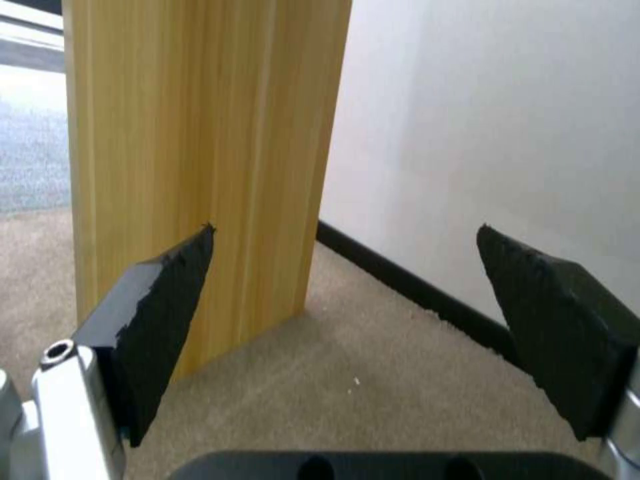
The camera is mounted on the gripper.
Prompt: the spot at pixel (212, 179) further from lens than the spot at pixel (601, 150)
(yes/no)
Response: no

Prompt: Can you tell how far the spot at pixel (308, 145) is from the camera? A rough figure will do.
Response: ~59 centimeters

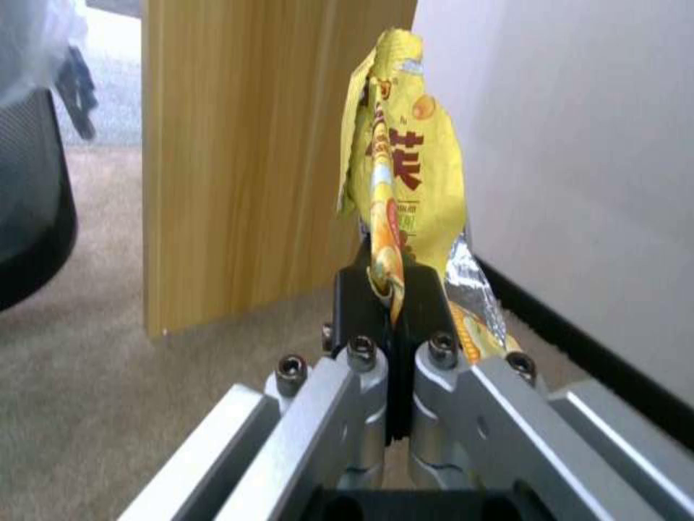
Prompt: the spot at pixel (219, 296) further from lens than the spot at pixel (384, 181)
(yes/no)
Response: yes

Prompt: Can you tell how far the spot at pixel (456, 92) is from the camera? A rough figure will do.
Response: ~85 centimeters

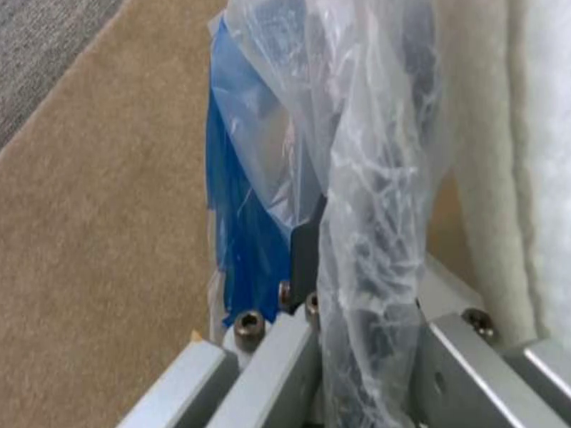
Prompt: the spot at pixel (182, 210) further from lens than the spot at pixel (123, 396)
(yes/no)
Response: yes

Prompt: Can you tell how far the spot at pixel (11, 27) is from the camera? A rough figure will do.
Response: ~56 centimeters

